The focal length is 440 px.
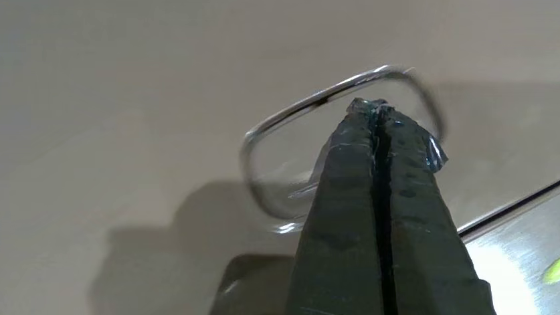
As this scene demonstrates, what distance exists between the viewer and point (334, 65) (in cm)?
20.9

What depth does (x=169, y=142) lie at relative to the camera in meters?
0.222

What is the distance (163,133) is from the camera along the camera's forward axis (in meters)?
0.224

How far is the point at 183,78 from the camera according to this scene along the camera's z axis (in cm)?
23.1
